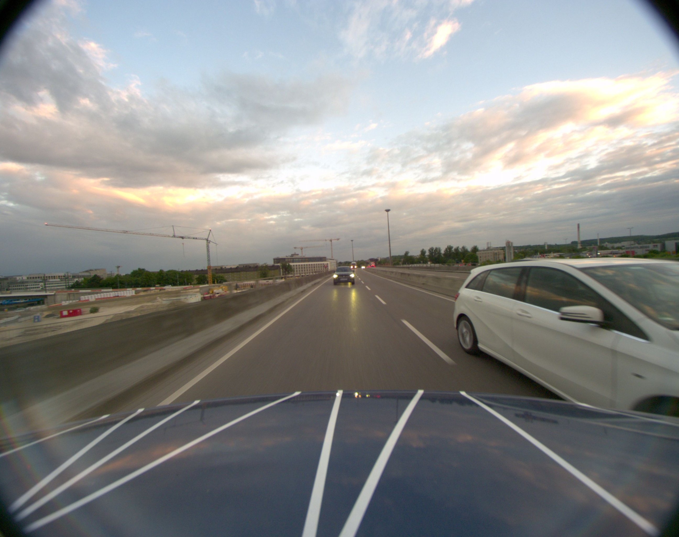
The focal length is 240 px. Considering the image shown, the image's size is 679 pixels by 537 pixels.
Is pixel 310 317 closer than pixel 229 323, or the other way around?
pixel 229 323

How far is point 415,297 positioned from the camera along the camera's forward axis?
39.6ft

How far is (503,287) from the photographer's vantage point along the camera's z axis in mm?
3455

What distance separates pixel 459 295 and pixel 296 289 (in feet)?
41.9

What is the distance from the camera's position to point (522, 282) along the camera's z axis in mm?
3705

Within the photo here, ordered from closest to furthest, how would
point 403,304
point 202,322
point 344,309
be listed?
point 202,322
point 344,309
point 403,304

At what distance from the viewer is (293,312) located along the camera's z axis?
904 centimetres

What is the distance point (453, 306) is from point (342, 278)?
56.4 feet

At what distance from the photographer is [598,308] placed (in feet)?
10.3

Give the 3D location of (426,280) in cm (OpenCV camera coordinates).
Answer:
(601, 65, 1670)

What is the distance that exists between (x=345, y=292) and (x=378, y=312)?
673cm

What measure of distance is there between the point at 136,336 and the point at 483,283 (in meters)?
5.59

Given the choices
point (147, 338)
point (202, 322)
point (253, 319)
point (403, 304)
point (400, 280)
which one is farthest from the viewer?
point (400, 280)

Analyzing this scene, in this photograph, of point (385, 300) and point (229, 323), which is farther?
point (385, 300)

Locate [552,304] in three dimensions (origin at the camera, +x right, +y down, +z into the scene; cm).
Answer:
(312, 48, 351)

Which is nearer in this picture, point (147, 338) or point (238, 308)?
point (147, 338)

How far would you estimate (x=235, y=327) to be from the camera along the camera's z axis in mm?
6359

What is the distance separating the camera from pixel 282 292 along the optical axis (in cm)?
1268

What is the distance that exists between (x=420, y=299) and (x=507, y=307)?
8.58 m

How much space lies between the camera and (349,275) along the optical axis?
21549 mm

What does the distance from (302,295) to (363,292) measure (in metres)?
3.79

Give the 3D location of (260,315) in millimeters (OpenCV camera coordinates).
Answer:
(-2642, 1453, 7840)

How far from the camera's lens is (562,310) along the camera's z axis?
3.27 meters
